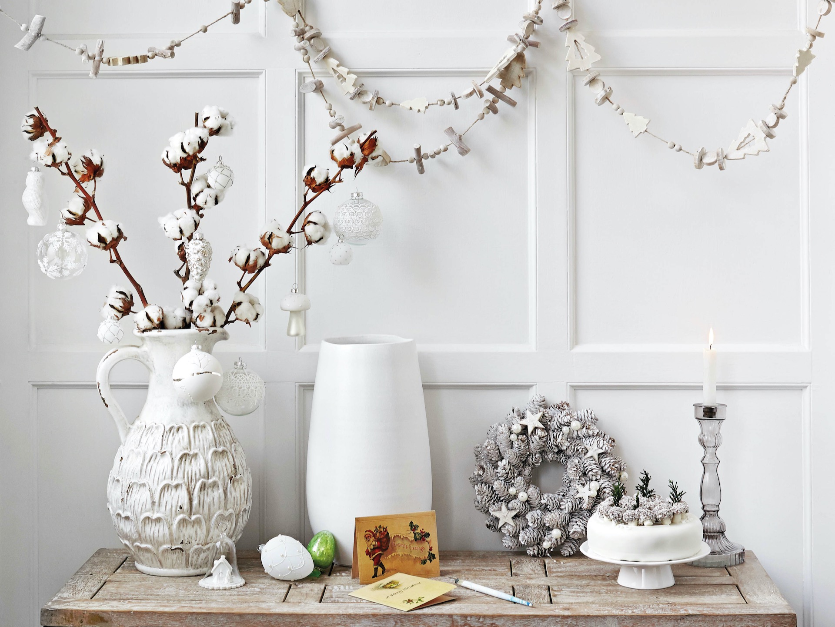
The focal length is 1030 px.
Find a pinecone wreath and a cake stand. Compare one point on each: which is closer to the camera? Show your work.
Pinecone wreath: at (520, 463), depth ≈ 172.2 cm
Cake stand: at (646, 568), depth ≈ 154.3 cm
Comparison: 154.3 < 172.2
Answer: cake stand
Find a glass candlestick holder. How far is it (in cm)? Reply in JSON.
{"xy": [713, 491], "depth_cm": 168.2}
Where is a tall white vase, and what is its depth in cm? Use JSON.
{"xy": [365, 436], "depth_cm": 161.0}
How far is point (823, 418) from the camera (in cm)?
176.5
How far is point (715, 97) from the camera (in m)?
1.768
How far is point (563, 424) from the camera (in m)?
1.717
